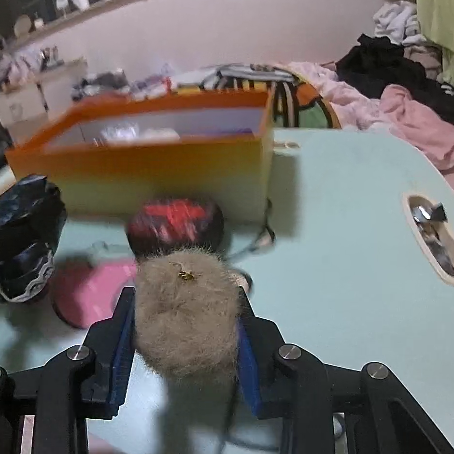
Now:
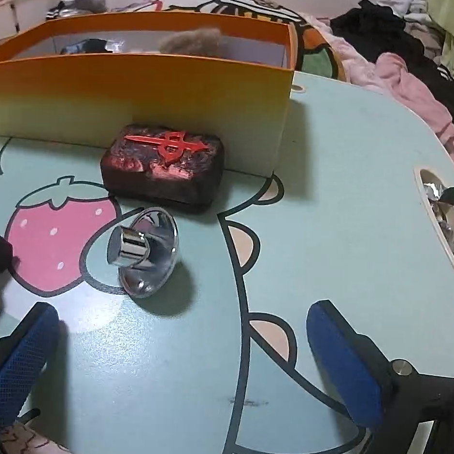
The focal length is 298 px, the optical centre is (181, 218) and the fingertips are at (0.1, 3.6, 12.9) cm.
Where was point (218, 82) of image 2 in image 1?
[207, 157]
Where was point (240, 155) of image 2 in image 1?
[234, 211]
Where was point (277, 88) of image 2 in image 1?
[253, 156]
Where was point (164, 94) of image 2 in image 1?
[167, 173]
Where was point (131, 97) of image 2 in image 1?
[144, 175]
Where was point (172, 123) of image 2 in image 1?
[178, 193]
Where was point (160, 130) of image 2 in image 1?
[168, 200]
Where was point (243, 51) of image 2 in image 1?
[231, 125]
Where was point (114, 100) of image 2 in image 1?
[132, 178]
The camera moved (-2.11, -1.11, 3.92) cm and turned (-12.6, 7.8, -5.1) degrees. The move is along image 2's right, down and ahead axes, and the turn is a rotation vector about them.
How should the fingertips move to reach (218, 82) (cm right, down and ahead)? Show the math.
Match in image 1: (207, 157)
Lens distortion: large, but it has little effect on this depth
With the camera's turn undone = (207, 157) rotated by (12.6, -7.8, 5.1) degrees = (175, 86)
Shift in x = 175 − 218 = -43 px
Pixels from centre = 175 − 181 = -6 px
Depth = (focal length × move right − pixels from centre × move ahead) / shift = (298 × (-2.11) − (-6) × 3.92) / (-43) = (-628.78 − (-23.52)) / (-43) = -605.26 / (-43) = 14.1 cm
Right of the camera ≈ 1.9 cm
Down from the camera ≈ -7.0 cm
Offset = (right, down, depth) − fingertips = (1.9, -7.0, 14.1) − (0.1, 3.6, 12.9) = (1.8, -10.6, 1.2) cm
Is that point where the fingertips would close? no
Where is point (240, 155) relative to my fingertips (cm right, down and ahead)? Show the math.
Match in image 1: (234, 211)
Lens distortion: small
With the camera's turn undone = (234, 211) rotated by (12.6, -7.8, 5.1) degrees = (197, 148)
Shift in x = 197 − 240 = -43 px
Pixels from centre = 197 − 181 = 16 px
Depth = (focal length × move right − pixels from centre × move ahead) / shift = (298 × (-2.11) − 16 × 3.92) / (-43) = (-628.78 − 62.72) / (-43) = -691.5 / (-43) = 16.1 cm
Right of the camera = (x − centre x) × depth / focal length = (240 − 181) × 16.1 / 298 = 3.2 cm
Down from the camera = (y − centre y) × depth / focal length = (155 − 218) × 16.1 / 298 = -3.4 cm
Offset = (right, down, depth) − fingertips = (3.2, -3.4, 16.1) − (0.1, 3.6, 12.9) = (3.1, -7.0, 3.2) cm
Is that point where the fingertips would close? no
